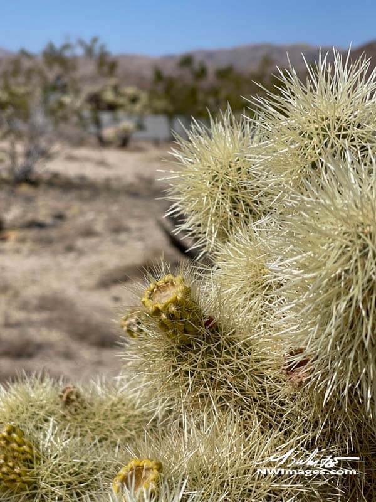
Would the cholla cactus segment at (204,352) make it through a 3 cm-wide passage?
no

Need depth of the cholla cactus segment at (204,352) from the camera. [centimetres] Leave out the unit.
44.0

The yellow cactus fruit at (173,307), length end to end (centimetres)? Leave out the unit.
3.3

